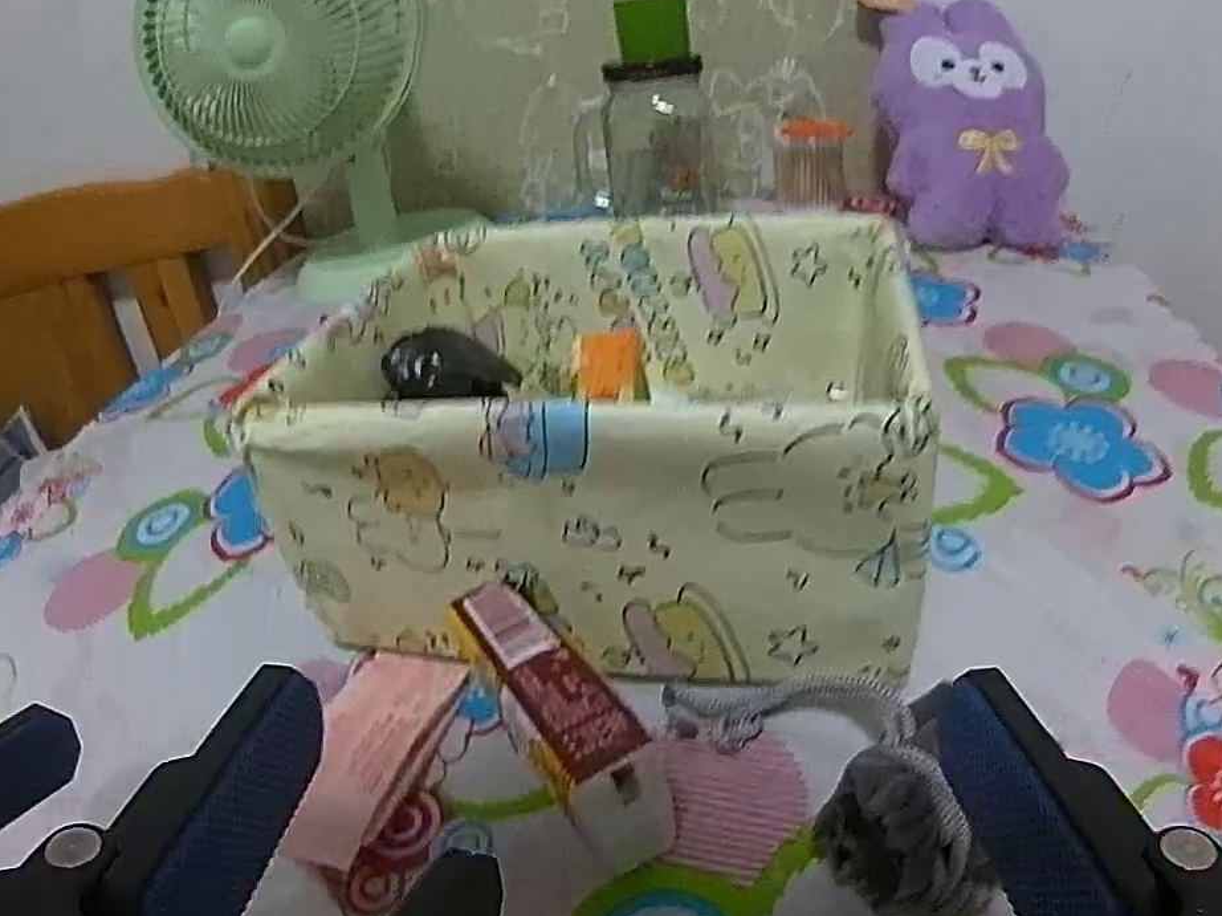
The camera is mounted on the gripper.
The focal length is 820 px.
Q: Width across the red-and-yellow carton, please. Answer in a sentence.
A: From the image, the width of the red-and-yellow carton is estimated at 25 mm.
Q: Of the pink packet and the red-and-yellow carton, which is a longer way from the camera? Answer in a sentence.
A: Out of the pink packet and the red-and-yellow carton, the one further from the camera is the pink packet.
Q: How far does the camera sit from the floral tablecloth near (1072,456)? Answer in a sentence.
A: The floral tablecloth sits 312 mm from the camera.
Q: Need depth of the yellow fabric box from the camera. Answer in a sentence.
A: The estimated depth of the yellow fabric box from the camera is 202 mm.
